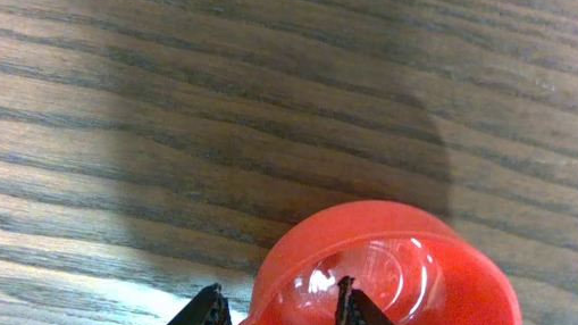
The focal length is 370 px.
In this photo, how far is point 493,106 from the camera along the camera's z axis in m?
0.113

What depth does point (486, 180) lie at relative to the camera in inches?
4.58

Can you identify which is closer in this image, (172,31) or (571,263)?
(172,31)

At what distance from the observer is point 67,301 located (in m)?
0.111

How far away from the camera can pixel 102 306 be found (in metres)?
0.112

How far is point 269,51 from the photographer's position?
10.5 cm

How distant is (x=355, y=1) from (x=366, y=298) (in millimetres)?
79

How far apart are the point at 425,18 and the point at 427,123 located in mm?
30

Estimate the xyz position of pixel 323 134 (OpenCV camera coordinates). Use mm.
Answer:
(10, -8, 110)

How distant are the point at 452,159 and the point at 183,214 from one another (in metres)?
0.084

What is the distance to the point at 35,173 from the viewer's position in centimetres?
10.4

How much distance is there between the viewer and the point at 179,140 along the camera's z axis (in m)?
0.106

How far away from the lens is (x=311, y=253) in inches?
3.11

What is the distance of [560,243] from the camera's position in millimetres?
123

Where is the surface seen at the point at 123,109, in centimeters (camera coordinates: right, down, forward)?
(-4.7, -1.5, 10.3)

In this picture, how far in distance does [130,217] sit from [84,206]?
0.52 inches

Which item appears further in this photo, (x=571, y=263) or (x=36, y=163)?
(x=571, y=263)

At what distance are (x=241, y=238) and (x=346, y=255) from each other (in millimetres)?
33

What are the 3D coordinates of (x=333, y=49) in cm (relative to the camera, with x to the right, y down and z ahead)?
(1.2, -3.2, 10.6)

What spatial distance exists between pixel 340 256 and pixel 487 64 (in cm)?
7.1
